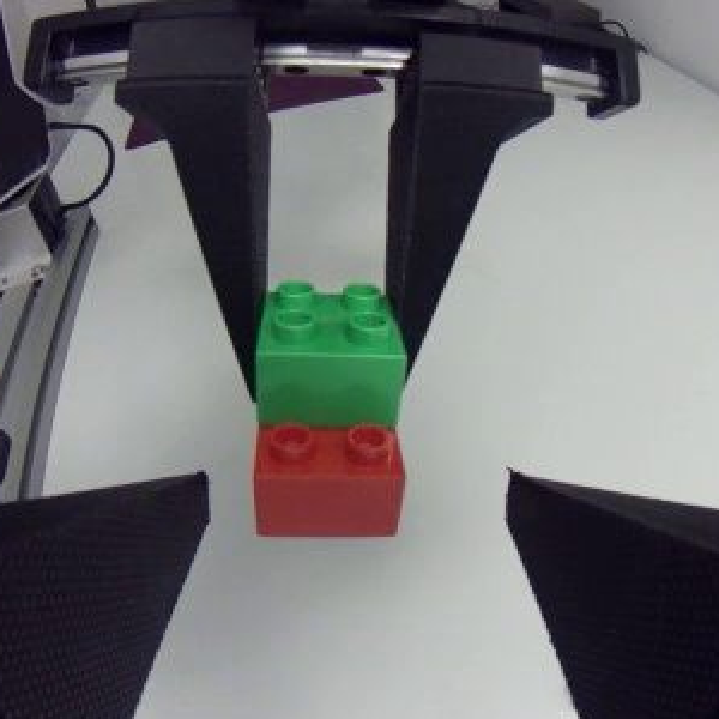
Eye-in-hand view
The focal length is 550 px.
Operator: Width of the green brick please. Spell it out.
Robot: Three centimetres.
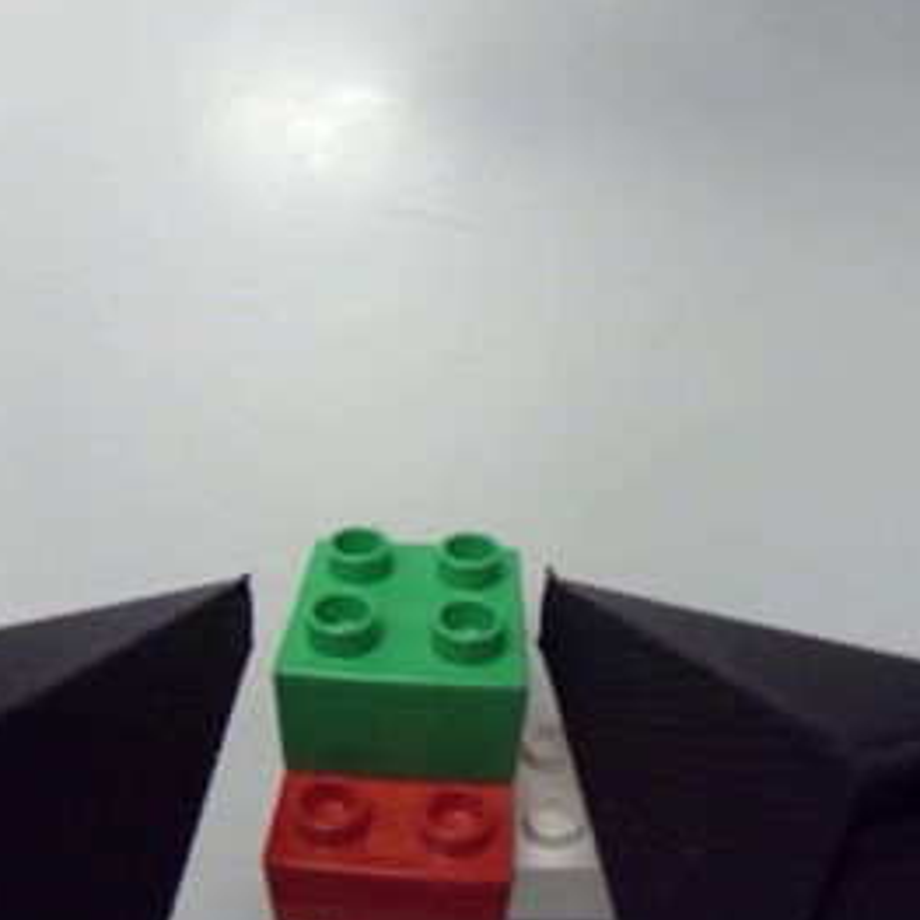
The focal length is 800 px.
Operator: Width of the small green brick please. Spell it out.
Robot: Four centimetres.
